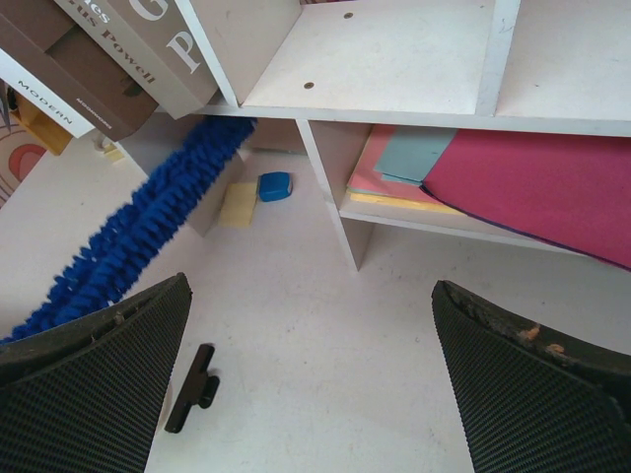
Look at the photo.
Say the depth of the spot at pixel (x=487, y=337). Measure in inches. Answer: Close to 4.1 inches.
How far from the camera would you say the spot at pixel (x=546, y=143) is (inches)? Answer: It's roughly 13.6 inches from the lens.
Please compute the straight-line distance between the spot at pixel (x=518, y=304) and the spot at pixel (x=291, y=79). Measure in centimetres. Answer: It comes to 32.3 centimetres.
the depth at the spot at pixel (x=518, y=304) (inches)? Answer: The depth is 16.2 inches.
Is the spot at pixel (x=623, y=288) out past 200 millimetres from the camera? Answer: Yes
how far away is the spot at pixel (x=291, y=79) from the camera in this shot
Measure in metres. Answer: It's about 0.308 metres away.
